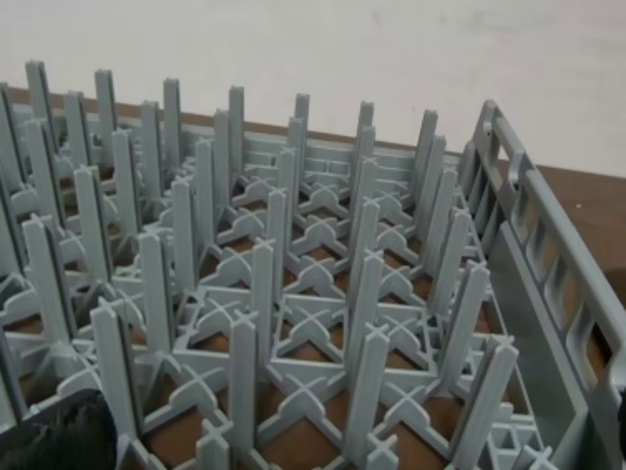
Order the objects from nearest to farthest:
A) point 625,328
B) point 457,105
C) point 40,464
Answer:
point 40,464, point 625,328, point 457,105

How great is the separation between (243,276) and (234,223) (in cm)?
5.5

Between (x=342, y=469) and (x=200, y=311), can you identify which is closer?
(x=342, y=469)

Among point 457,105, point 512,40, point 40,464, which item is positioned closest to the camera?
point 40,464

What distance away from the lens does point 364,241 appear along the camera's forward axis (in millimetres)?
312

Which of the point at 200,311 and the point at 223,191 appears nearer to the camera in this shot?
the point at 200,311

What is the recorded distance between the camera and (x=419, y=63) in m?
0.559

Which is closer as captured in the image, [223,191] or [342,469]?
[342,469]

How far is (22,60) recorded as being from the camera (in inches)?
24.30

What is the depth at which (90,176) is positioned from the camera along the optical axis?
30.9cm

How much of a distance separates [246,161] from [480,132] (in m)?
0.214

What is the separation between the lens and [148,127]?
41.2cm

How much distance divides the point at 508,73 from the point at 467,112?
0.058 m

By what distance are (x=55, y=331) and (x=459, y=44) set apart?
0.450 meters

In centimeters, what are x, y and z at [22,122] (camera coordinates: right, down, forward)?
(-24.2, -9.5, 47.2)

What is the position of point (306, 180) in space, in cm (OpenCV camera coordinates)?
(-0.5, -5.0, 49.5)

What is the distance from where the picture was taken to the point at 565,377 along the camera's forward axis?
0.838ft

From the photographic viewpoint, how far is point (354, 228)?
15.01 inches

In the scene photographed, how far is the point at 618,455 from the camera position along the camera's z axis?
0.691 ft

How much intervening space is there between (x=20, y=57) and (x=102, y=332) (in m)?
0.517

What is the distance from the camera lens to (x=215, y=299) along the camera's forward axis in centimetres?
34.9

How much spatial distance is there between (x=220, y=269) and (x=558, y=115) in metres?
0.416

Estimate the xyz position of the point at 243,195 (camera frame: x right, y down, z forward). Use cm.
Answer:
(-5.7, -3.3, 45.4)
